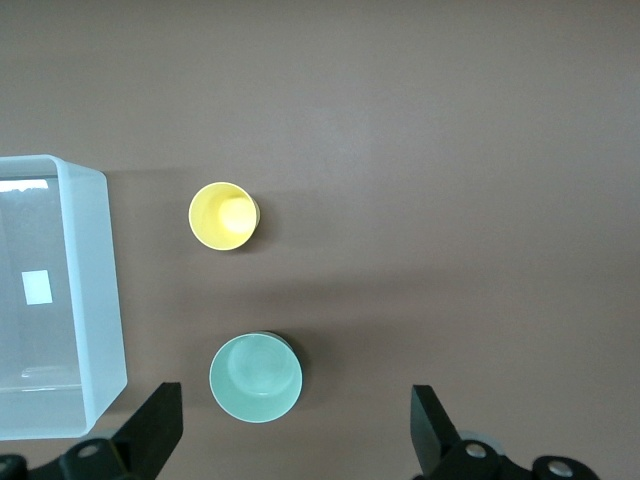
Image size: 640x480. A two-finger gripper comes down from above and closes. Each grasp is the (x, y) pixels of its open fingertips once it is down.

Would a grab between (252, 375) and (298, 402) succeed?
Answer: Yes

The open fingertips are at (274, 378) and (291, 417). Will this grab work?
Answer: Yes

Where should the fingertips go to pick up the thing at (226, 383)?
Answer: [[256, 369], [307, 388]]

